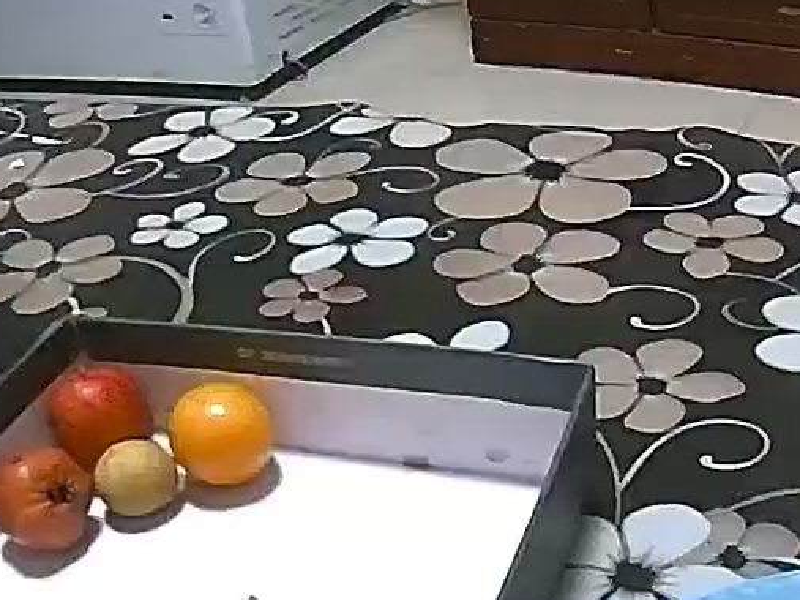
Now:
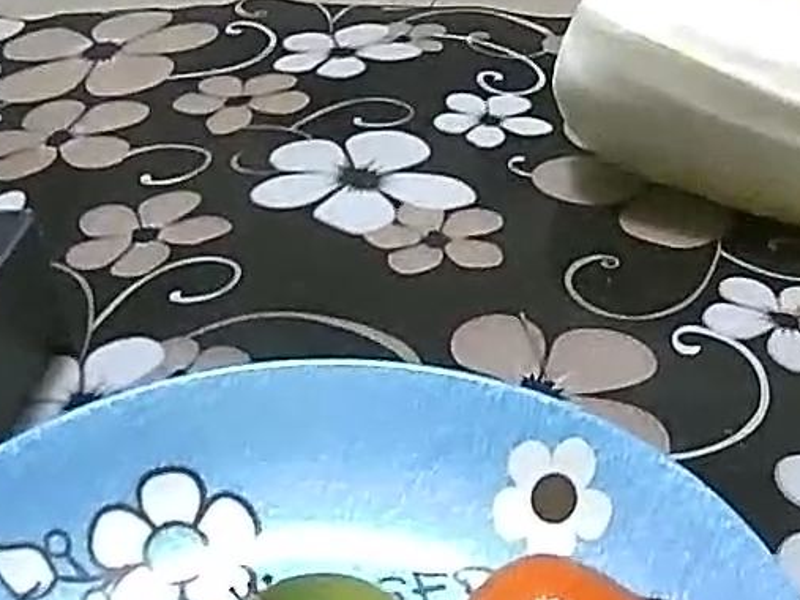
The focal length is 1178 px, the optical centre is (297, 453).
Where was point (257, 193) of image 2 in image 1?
[762, 351]
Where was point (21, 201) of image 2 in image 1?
[504, 332]
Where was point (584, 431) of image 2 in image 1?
out of view
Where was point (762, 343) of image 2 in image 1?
out of view
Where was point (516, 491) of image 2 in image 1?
out of view
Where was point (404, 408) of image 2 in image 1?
out of view
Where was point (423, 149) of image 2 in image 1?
out of view
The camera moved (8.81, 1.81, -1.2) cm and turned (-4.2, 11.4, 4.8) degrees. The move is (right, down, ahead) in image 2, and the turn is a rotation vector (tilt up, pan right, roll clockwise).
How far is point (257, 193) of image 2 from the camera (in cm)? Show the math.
Same point in image 1: (762, 351)
Lens distortion: too large to triangulate
Depth by eye ≈ 40.0 cm
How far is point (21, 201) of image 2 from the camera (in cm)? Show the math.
Same point in image 1: (504, 332)
Lens distortion: too large to triangulate
Depth by eye ≈ 42.3 cm
